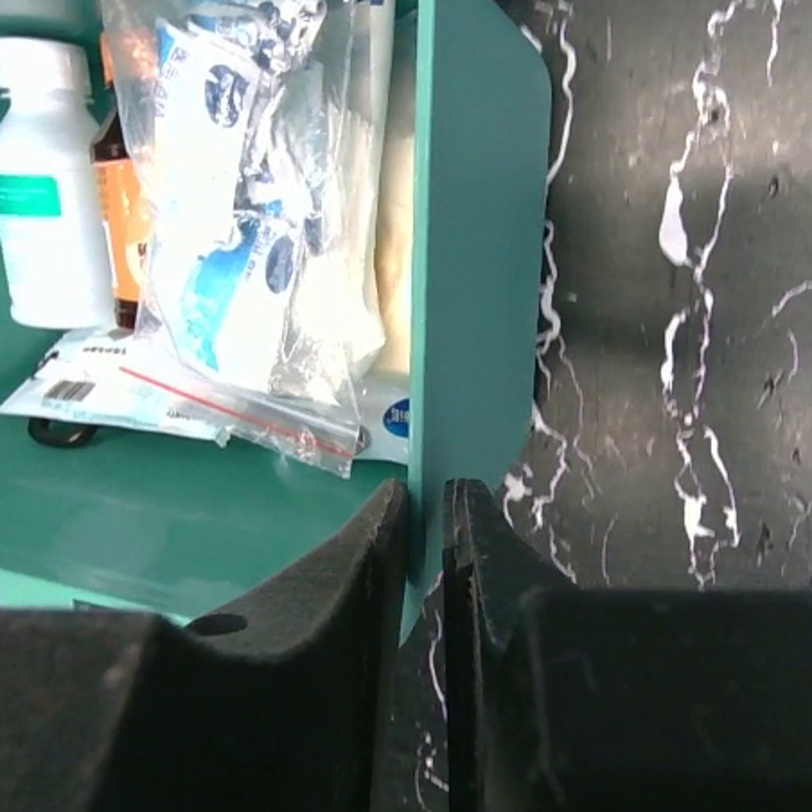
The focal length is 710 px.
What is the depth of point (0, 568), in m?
0.191
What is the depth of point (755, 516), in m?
0.243
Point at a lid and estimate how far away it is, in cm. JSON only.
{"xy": [29, 63], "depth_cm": 23.5}
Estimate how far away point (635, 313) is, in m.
0.237
